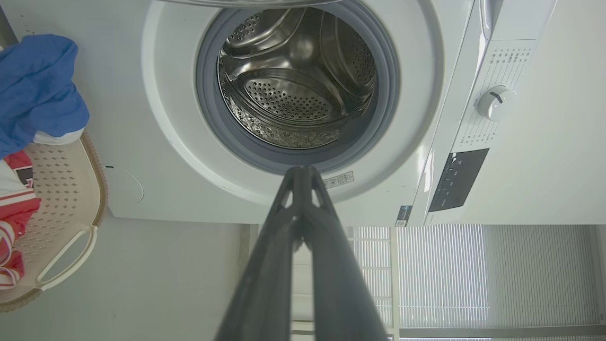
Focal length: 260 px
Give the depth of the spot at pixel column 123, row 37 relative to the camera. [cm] 38.5cm.
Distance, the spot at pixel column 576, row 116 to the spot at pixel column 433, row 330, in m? 2.232m.
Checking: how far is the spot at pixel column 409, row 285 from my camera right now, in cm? 215.7cm.
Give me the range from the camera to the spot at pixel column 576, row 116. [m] 0.456m.
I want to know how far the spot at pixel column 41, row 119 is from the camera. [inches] 13.4in.
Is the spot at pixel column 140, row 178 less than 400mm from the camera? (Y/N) N.
